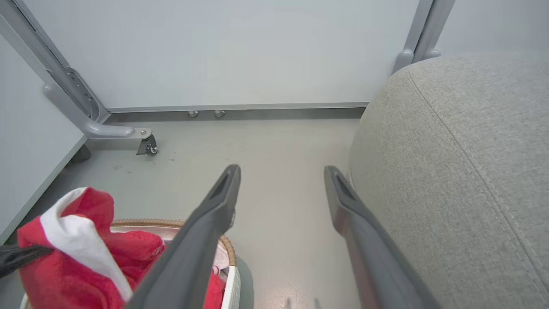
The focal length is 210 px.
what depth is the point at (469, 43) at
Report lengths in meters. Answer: Depth: 0.491 m.
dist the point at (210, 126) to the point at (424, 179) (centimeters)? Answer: Just about 66.2 cm.
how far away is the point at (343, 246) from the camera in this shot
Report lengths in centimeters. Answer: It's 44.7 cm away.
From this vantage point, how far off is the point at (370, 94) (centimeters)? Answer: The point at (370, 94) sits about 61.7 cm away.
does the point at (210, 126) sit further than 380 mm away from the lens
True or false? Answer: True.
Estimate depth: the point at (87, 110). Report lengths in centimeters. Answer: Its depth is about 66.7 cm.
